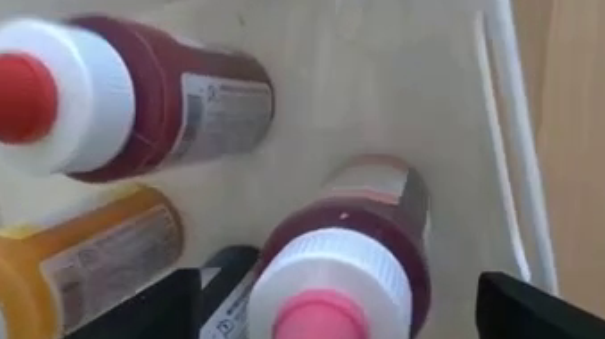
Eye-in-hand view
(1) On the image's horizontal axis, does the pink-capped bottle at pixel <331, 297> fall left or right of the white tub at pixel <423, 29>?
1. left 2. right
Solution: 1
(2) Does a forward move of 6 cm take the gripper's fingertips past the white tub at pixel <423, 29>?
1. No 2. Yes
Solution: 1
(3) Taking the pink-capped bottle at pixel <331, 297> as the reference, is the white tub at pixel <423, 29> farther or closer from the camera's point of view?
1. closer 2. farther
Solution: 2
